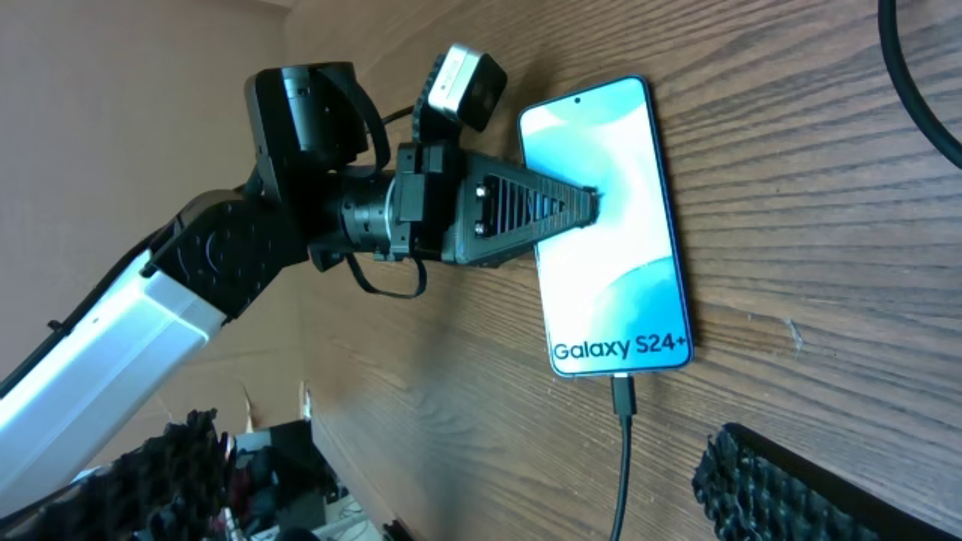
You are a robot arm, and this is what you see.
Operator: how far is the hand from the phone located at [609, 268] at the finger tips
A rough figure will do.
Robot: 195 millimeters away.
